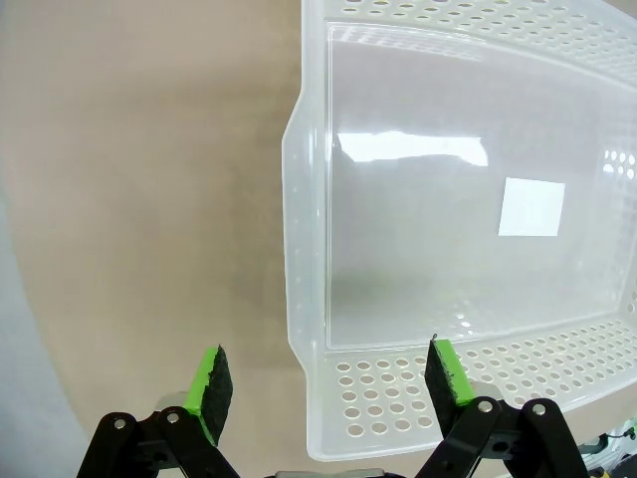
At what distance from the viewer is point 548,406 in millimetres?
85

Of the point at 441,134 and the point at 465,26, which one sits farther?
the point at 441,134

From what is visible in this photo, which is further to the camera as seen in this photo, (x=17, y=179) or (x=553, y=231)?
(x=553, y=231)

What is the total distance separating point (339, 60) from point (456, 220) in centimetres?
10.8

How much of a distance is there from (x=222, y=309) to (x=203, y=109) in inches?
4.38

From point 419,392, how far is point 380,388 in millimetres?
22

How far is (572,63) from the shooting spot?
0.165 metres

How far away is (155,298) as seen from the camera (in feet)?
0.647

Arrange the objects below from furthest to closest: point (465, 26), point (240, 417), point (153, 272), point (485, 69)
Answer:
point (240, 417) > point (153, 272) > point (485, 69) > point (465, 26)

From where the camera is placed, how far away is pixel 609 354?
0.193m

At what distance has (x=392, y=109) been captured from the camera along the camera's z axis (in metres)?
0.173

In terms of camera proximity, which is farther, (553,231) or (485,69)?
(553,231)

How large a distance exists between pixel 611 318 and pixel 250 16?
1.129 ft

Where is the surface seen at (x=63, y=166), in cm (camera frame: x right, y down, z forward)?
(-14.6, -4.4, 16.7)

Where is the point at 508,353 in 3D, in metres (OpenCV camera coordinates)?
(0.127, 0.073, 0.211)

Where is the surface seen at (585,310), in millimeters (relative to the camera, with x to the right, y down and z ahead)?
(211, 52, 227)

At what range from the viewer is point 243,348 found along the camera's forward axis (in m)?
0.212

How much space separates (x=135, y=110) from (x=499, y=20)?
0.186 metres

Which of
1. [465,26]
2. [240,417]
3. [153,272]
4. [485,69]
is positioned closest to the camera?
[465,26]

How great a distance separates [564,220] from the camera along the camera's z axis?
20.0 cm

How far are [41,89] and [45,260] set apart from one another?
0.350ft

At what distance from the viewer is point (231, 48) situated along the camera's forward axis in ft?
0.515

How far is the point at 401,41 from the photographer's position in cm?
16.1
